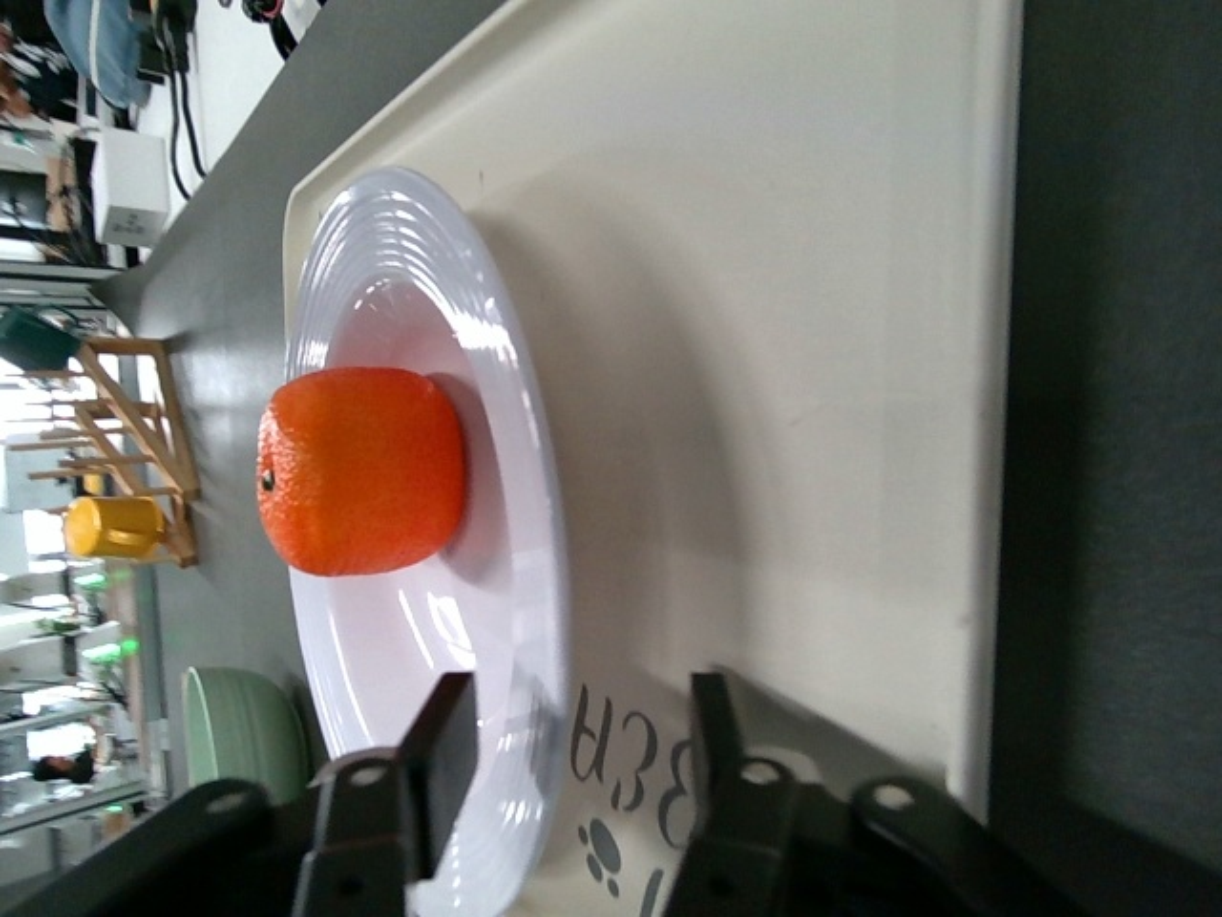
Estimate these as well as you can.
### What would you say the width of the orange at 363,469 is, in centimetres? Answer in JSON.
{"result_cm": 6.2}

